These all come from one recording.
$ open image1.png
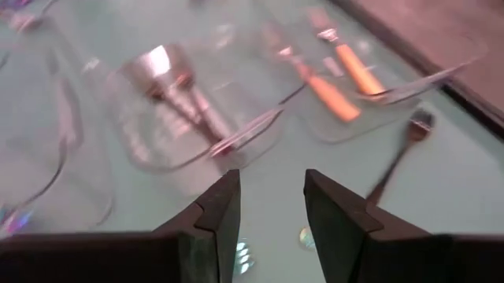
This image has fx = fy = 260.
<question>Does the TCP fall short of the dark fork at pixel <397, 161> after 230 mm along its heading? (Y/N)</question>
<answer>N.</answer>
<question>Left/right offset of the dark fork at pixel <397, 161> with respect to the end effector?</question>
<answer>Right by 159 mm.</answer>
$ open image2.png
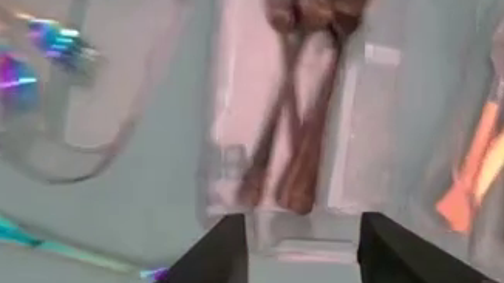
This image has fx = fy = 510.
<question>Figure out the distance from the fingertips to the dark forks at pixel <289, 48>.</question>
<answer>303 mm.</answer>
